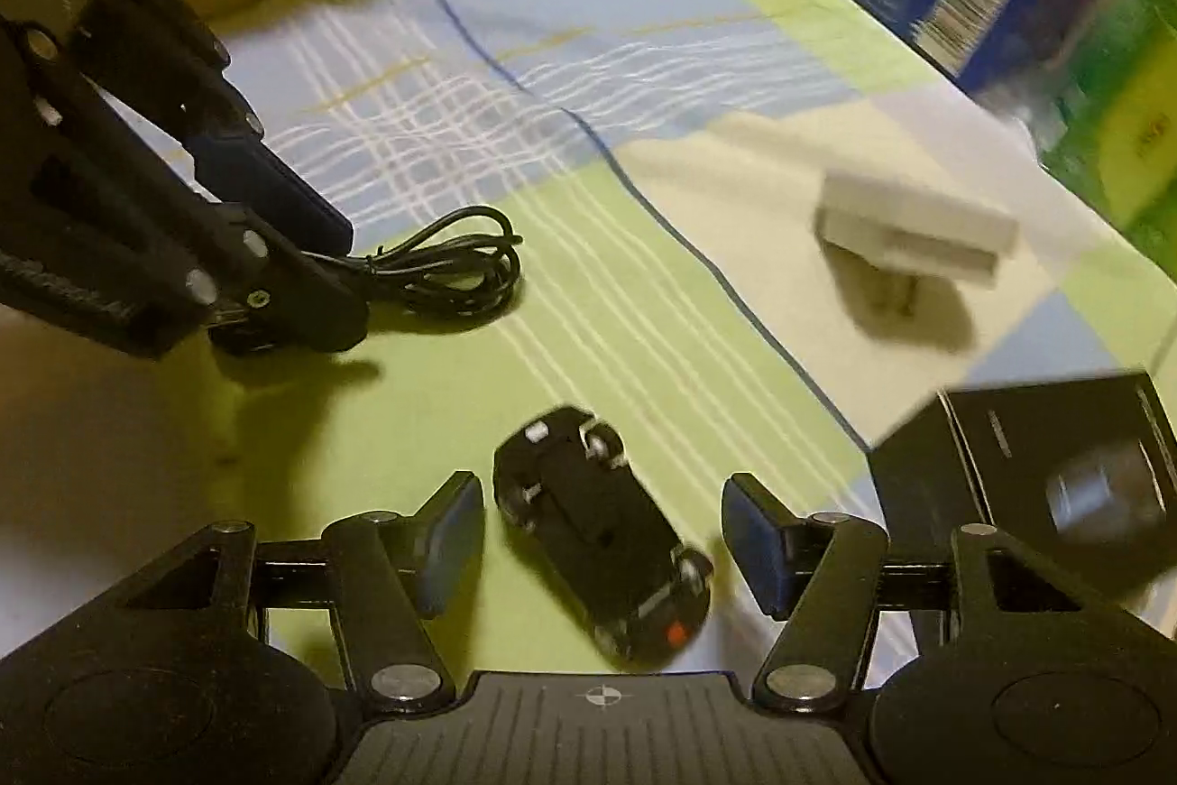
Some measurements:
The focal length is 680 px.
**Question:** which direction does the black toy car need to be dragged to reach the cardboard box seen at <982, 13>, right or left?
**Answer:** Right

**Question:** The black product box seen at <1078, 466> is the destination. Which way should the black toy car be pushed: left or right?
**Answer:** Right

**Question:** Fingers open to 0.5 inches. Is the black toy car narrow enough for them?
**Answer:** No

